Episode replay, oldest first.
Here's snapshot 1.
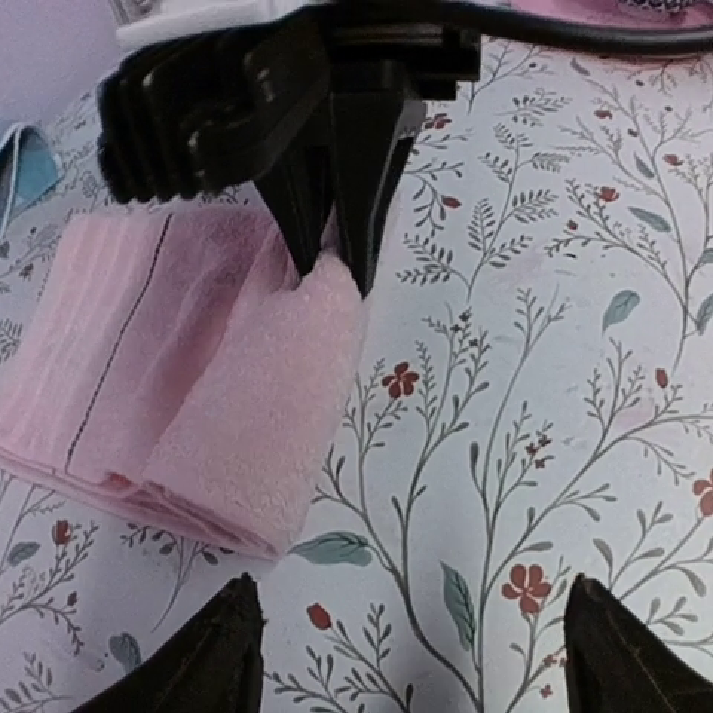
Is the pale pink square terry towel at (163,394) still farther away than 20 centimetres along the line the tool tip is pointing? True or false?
false
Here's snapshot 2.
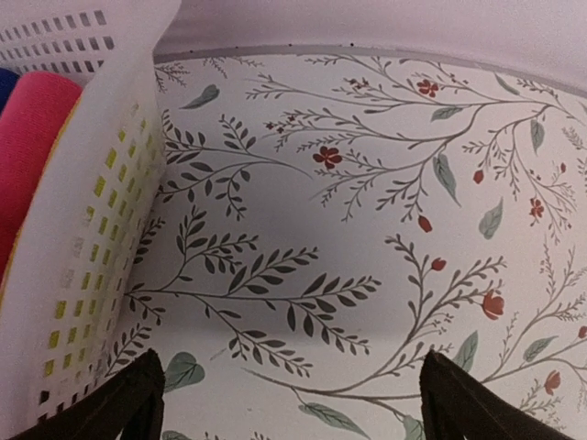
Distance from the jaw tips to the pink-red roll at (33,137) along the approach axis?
4.9 centimetres
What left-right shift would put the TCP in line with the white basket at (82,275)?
7.7 centimetres left
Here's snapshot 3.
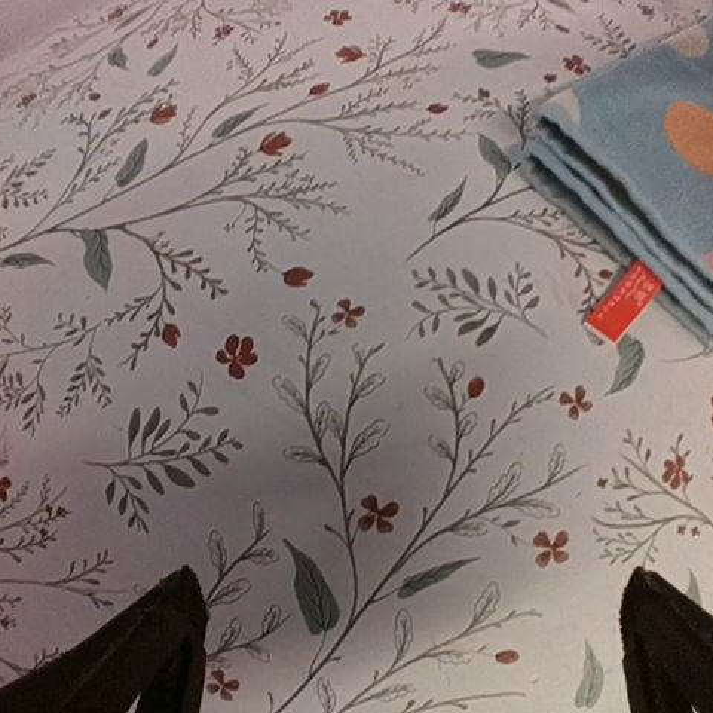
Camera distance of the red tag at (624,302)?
19.2 centimetres
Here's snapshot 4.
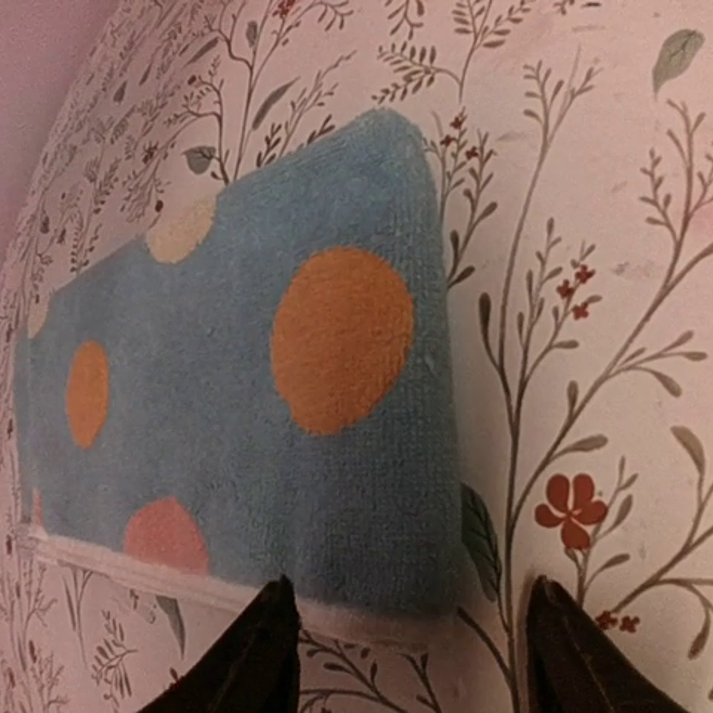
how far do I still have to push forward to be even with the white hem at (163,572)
3.4 centimetres
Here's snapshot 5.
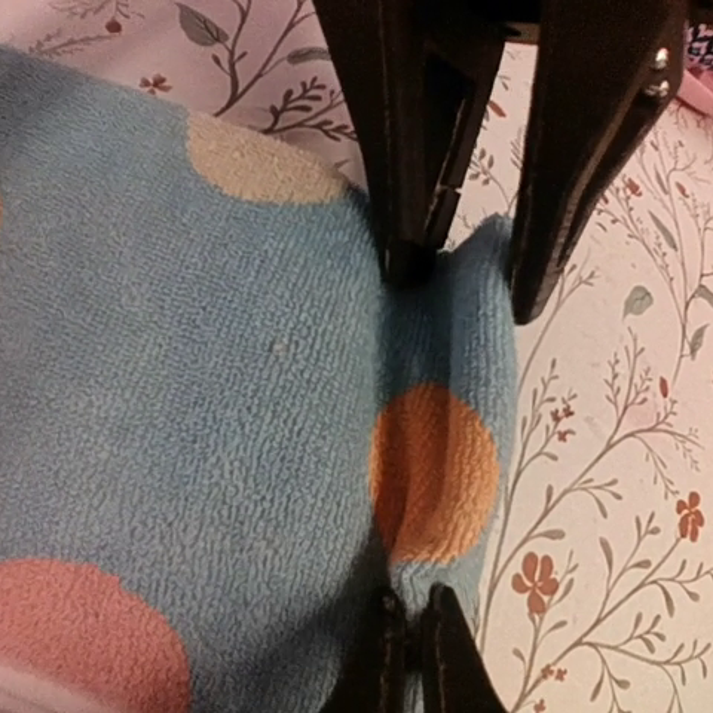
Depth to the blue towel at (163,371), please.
8.6 centimetres
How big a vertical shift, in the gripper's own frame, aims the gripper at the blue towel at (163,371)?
4.6 centimetres up
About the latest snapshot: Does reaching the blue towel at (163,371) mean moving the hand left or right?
left
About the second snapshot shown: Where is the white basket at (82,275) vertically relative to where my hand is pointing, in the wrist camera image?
2.6 centimetres up
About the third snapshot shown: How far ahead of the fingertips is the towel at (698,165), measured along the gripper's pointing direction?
16.1 centimetres
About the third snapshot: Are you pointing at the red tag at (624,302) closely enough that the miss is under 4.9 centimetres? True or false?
false
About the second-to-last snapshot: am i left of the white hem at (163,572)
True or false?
false
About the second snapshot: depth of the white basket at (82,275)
9.6 centimetres
